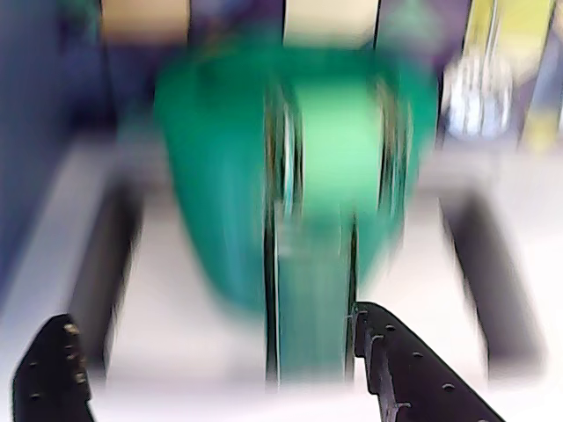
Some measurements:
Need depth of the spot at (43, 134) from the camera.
0.374 m
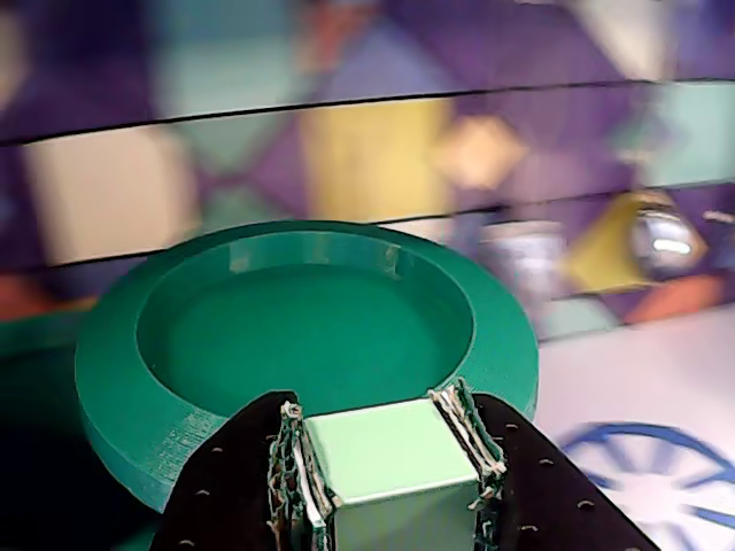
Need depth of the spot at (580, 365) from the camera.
0.425 m
